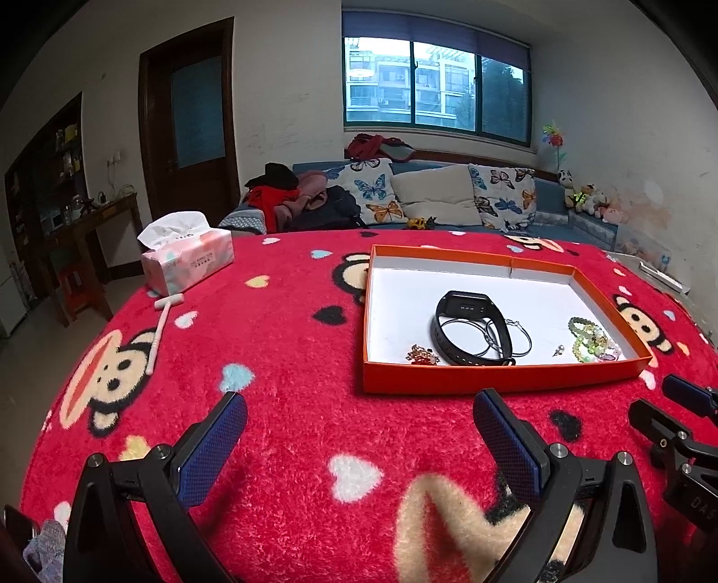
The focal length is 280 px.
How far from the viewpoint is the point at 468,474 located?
13.1 cm

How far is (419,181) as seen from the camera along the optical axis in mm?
1613

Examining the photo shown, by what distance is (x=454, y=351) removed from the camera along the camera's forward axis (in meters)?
0.200

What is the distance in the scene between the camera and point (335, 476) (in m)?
0.136

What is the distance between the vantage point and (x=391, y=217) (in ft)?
5.176

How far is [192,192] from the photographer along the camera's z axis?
1.857 m

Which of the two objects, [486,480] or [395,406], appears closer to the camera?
[486,480]

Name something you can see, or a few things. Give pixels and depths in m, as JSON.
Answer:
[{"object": "tissue pack", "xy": [187, 255], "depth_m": 0.295}, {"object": "small reddish-gold trinket", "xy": [421, 355], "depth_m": 0.210}, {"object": "small white stick", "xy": [159, 328], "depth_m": 0.237}]

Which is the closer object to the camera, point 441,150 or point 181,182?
point 181,182

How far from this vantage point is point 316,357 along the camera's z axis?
0.711ft

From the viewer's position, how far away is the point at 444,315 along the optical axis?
0.837 feet

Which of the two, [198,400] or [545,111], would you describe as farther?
[545,111]

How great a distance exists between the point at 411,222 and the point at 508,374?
1.442m

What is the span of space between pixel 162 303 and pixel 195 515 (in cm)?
26.1

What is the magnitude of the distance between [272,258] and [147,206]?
226.0cm

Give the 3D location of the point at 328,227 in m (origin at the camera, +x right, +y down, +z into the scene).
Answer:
(-0.158, -0.427, 1.347)

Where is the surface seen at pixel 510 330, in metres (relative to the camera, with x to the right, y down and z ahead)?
(0.145, 0.018, 0.237)

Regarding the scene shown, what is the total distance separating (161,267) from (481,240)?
1.599 ft
